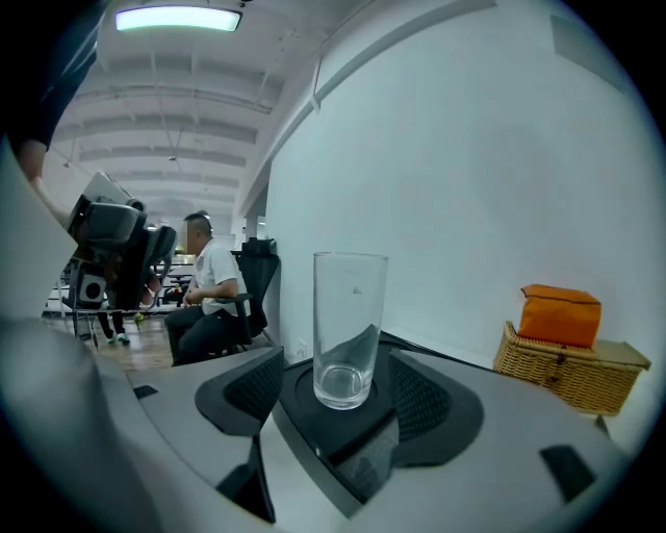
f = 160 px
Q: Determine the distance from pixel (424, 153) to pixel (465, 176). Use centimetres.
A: Around 14.6 centimetres, point to point.
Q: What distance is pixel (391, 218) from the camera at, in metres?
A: It's 0.463 metres away.
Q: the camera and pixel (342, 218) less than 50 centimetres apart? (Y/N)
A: N.
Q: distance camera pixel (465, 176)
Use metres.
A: Pixel (465, 176) sits about 0.285 metres away.
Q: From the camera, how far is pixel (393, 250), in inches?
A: 18.2 inches or so.
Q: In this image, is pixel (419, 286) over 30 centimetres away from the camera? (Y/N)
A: Y.
